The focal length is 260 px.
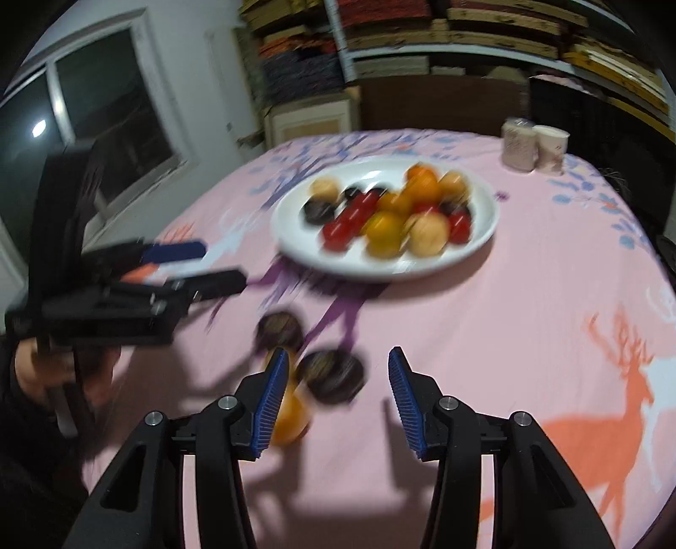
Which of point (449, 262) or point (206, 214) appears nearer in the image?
point (449, 262)

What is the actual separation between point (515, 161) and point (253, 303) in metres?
0.468

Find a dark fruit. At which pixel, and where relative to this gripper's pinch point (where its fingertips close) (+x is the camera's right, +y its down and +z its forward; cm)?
(332, 375), offset (-0.6, 2.0, 3.2)

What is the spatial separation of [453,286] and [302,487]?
19.7 cm

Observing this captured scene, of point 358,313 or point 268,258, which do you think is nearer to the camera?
point 358,313

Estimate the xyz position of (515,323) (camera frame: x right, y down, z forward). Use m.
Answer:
(0.140, 0.029, 0.173)

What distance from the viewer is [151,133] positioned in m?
0.949

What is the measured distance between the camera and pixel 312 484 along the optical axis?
129 millimetres

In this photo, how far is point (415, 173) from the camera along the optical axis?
11.45 inches

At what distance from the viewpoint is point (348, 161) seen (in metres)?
0.471

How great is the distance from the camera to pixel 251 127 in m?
1.389

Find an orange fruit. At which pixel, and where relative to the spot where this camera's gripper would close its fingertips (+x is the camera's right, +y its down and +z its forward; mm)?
(292, 415), offset (-30, 40, 12)

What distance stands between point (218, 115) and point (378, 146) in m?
1.261

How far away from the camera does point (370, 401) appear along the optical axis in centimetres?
16.3

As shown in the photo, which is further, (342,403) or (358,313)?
(358,313)

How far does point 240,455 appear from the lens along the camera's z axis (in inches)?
2.45

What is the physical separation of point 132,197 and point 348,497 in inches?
59.14

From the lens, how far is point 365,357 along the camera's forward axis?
0.614ft

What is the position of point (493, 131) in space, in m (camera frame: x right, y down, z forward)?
(0.734, -0.750, 0.917)
